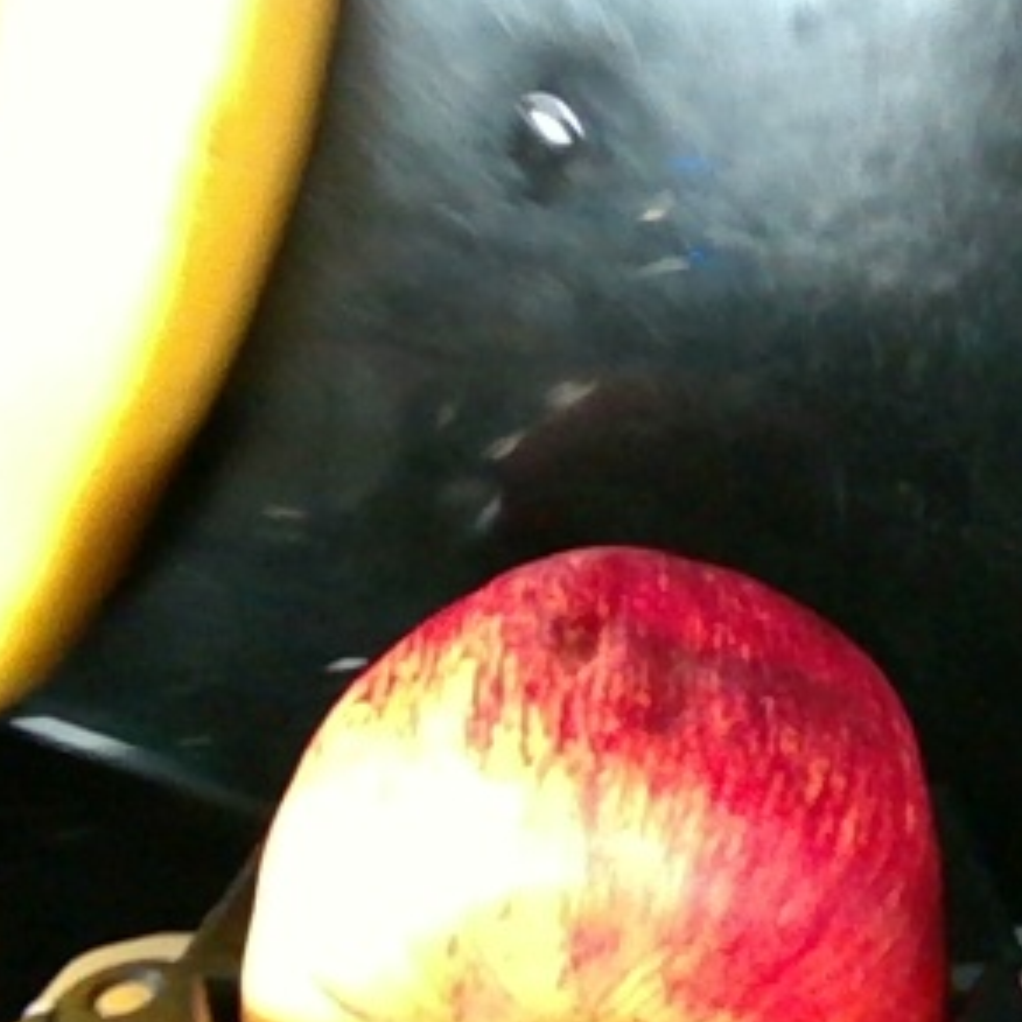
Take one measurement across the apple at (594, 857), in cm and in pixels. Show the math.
Physical span: about 5.8 cm
Edges: (264, 857), (936, 857)
Span in pixels = 936 - 264 = 672 px
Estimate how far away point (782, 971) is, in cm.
10.5
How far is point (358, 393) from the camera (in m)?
0.19
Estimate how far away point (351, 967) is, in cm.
10.5
